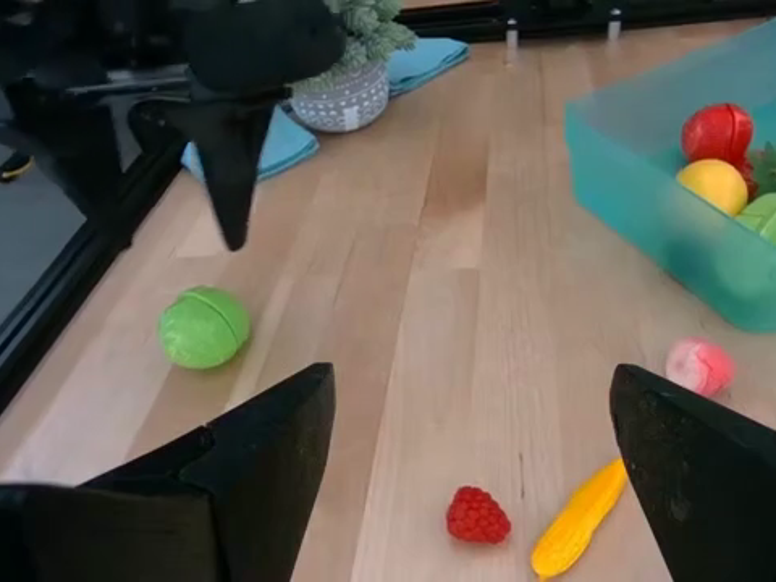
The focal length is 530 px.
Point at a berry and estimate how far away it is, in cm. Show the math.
Position in the image: (476, 516)
Edges: (447, 514), (506, 514)
Size in the image = 506 - 447 = 59 px
True size: about 2.5 cm
Distance from the camera = focal length * true size / size in the image = 530 * 2.5 / 59 = 22.5 cm
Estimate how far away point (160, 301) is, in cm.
36.6
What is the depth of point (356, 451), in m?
0.265
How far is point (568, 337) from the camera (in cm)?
29.9
